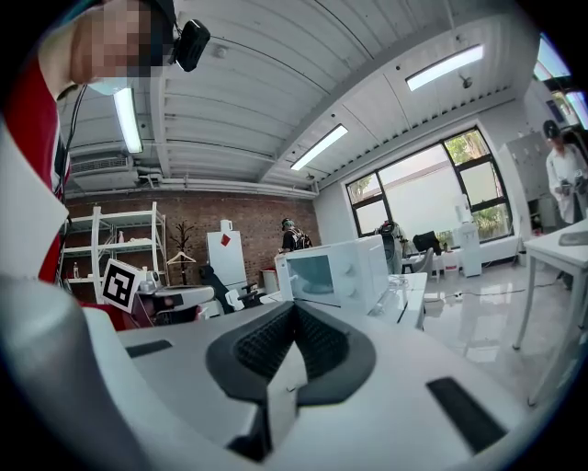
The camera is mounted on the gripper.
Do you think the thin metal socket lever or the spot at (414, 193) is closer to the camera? Not found.
Point to the microwave, then give the depth in feet. (345, 271), 1.3 ft
